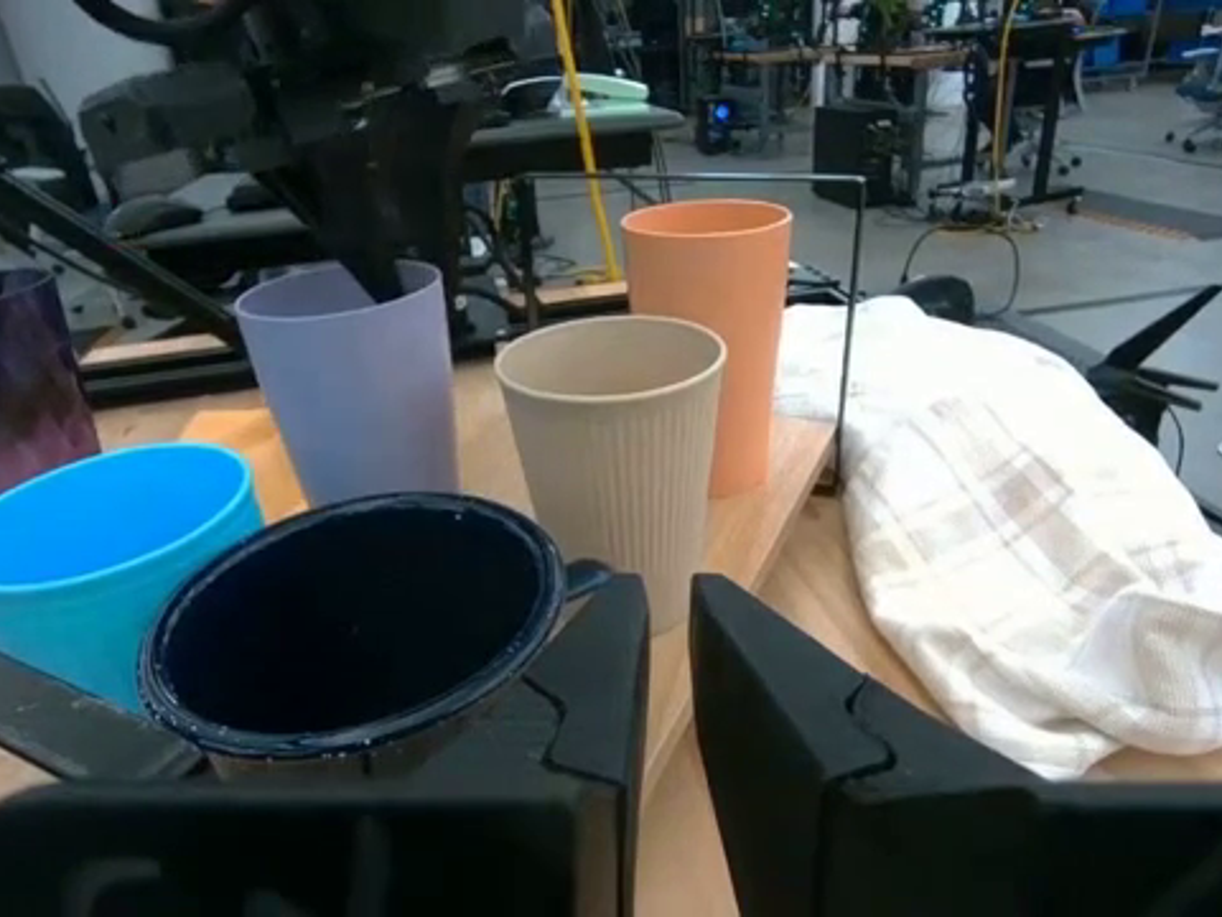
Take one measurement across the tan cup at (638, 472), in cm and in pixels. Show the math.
Actual span ≈ 6.8 cm
Opposite edges: (520, 459), (707, 480)
Apparent span = sqrt((707 - 520)^2 + (480 - 459)^2) = 188 px
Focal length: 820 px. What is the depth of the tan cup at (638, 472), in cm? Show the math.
Distance from the camera = focal length * actual span / apparent span = 820 * 6.8 / 188 = 29.7 cm
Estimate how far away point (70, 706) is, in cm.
10.8
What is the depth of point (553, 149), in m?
1.080
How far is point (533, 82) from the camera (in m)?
1.129
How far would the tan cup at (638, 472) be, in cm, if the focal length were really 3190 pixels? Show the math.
Distance from the camera = focal length * actual span / apparent span = 3190 * 6.8 / 188 = 115.4 cm
